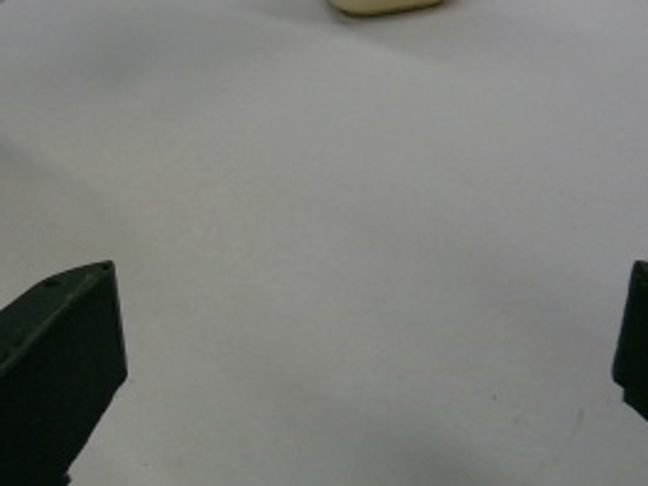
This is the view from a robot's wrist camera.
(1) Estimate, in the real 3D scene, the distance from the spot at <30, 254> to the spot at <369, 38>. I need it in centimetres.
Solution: Best guess: 19.9 cm.
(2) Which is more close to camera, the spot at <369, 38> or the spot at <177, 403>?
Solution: The spot at <177, 403>, it seems.
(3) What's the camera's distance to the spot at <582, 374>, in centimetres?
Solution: That's 15.0 cm.
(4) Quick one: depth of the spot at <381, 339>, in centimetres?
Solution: About 16.1 cm.
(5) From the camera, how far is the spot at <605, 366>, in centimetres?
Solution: Depth: 15.1 cm.
